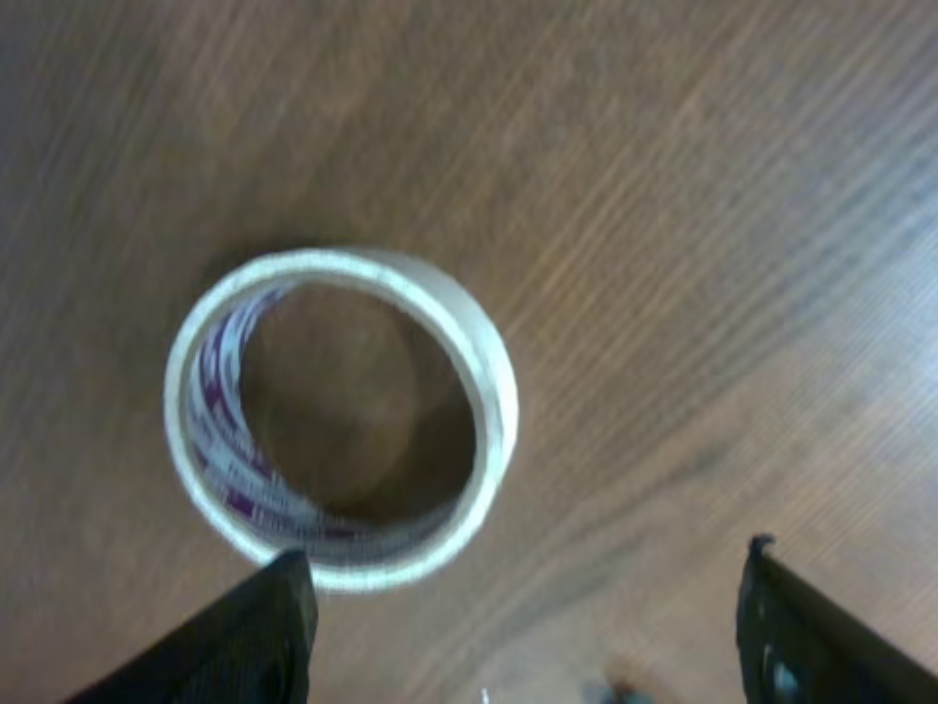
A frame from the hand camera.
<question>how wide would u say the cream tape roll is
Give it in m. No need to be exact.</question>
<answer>0.09</answer>
